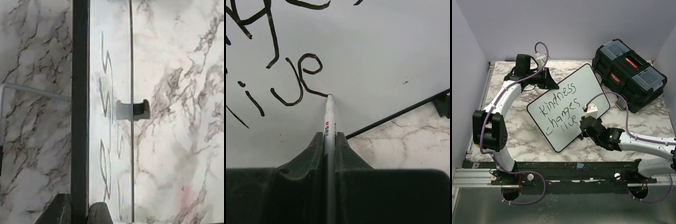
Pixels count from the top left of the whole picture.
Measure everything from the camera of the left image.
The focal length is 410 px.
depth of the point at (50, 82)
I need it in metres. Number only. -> 0.403
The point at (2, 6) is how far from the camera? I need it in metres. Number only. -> 0.384
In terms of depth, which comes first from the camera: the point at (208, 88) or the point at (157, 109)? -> point at (157, 109)
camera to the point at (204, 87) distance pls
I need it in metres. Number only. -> 0.568
